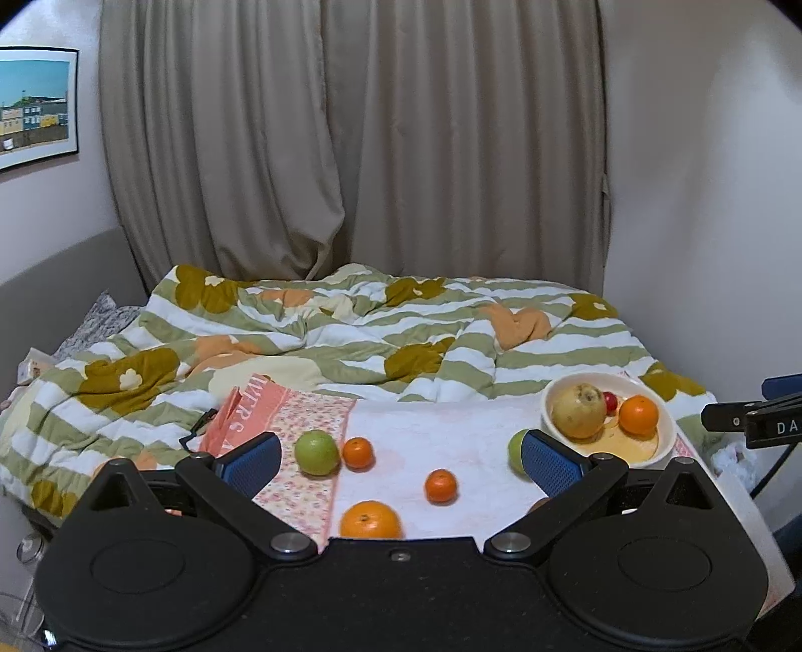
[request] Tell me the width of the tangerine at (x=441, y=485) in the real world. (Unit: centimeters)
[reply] 3.6 cm
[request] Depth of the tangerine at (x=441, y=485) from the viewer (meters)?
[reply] 0.370 m
